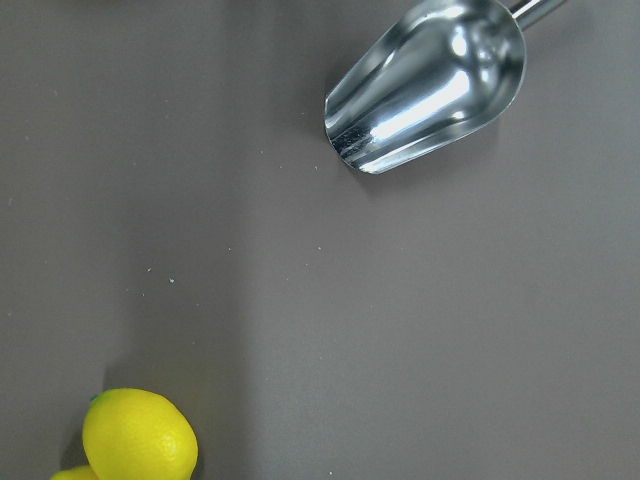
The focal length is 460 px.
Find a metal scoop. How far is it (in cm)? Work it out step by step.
Location: (443, 72)
Endpoints: (397, 23), (493, 119)
Apparent span = √((493 - 397)² + (119 - 23)²) = 136 px
Actual span ≈ 9.5 cm
Depth = focal length · actual span / apparent span = 460 · 9.5 / 136 = 32.1 cm
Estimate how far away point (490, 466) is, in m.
0.37
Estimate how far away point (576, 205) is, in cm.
36.3
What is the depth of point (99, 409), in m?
0.33
